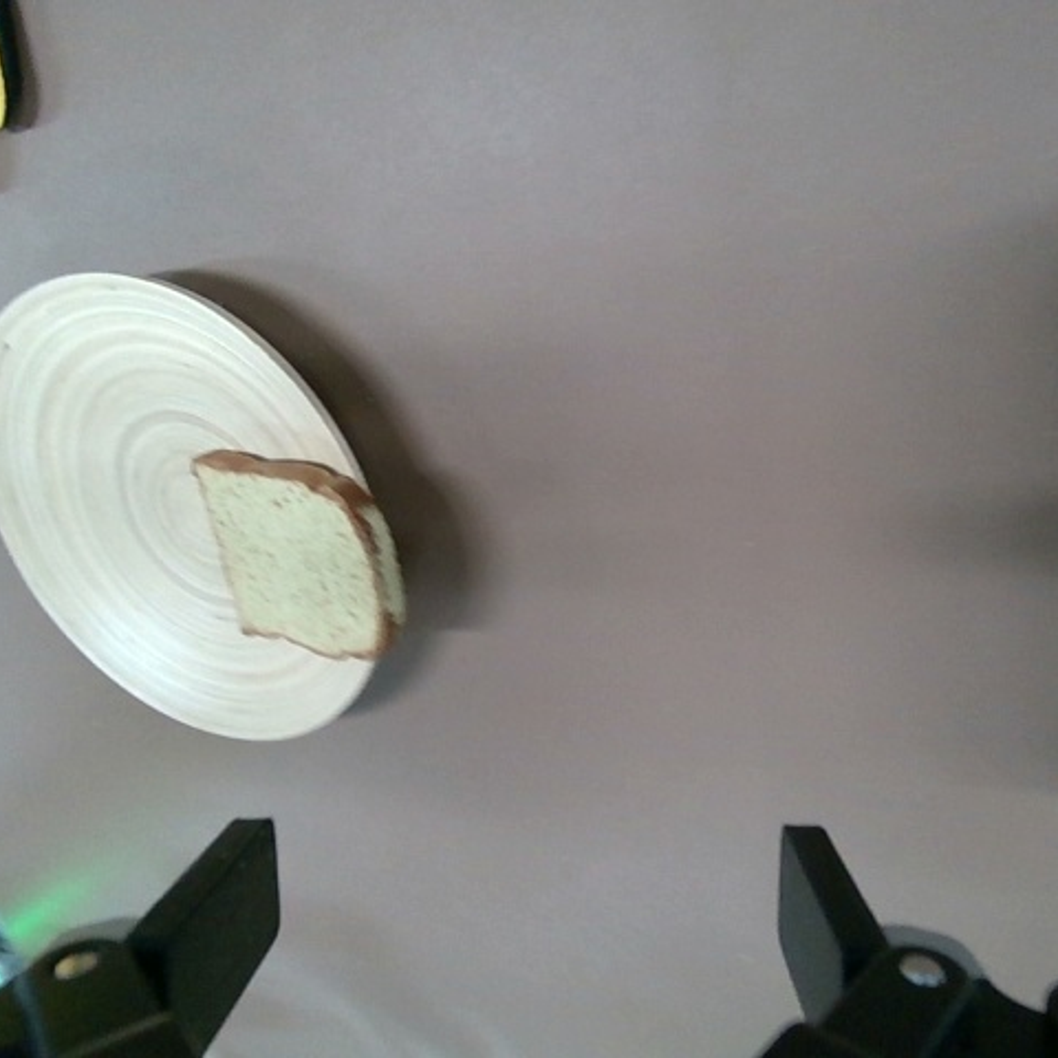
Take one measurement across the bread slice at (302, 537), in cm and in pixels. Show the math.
Physical size ~ 11.3 cm
Endpoints: (279, 460), (339, 658)
Apparent size = sqrt((339 - 279)**2 + (658 - 460)**2) = 207 px
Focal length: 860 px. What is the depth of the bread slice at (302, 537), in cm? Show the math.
Distance from the camera = focal length * physical size / apparent size = 860 * 11.3 / 207 = 46.9 cm
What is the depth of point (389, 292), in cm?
43.4
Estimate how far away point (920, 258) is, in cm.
34.2
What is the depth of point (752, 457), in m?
0.401
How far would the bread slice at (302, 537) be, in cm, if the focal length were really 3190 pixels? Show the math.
Distance from the camera = focal length * physical size / apparent size = 3190 * 11.3 / 207 = 174.1 cm
